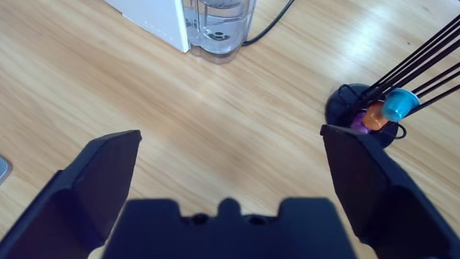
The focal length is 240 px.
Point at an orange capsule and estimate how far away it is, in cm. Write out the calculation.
Pixel: (374, 120)
Edge pixels: (368, 108), (383, 124)
Span in pixels = √((383 - 368)² + (124 - 108)²) = 22 px
True span ≈ 2.7 cm
Depth = focal length × true span / span in pixels = 240 × 2.7 / 22 = 29.5 cm
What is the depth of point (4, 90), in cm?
33.7
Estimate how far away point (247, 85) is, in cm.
37.0
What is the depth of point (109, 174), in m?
0.096
